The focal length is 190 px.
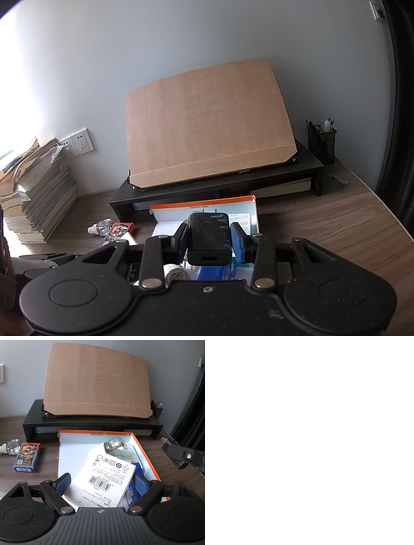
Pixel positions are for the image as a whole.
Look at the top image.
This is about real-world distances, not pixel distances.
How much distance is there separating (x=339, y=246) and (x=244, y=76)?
16.20 inches

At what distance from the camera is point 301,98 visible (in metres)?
0.475

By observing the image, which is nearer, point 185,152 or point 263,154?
point 263,154

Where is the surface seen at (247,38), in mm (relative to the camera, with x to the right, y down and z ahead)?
(103, -382, 404)

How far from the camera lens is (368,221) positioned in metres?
0.274

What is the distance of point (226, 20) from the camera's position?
38.1 cm

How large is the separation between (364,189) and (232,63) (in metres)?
0.447

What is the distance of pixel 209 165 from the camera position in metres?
0.395

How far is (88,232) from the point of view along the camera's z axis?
1.494 ft

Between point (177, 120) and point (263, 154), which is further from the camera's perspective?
point (177, 120)

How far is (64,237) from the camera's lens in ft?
1.484

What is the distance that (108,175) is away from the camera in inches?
24.80

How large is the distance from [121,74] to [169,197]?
1.295 feet

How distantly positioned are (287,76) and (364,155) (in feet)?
1.364

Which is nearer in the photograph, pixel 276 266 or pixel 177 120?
pixel 276 266

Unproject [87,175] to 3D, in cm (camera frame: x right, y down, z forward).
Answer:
(-46.0, -2.2, 63.7)

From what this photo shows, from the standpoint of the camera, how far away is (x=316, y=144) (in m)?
0.471
